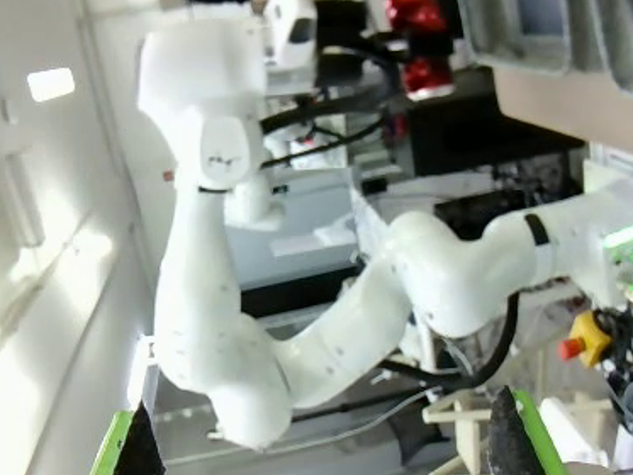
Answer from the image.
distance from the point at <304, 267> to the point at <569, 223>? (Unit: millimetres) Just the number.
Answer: 5194
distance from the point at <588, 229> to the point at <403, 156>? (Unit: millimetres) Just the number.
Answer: 1284
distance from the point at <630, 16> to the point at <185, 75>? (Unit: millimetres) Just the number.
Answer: 441
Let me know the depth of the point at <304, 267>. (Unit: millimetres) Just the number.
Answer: 6038
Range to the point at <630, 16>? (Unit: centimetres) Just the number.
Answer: 52.8
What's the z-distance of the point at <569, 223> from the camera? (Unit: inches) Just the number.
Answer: 34.5
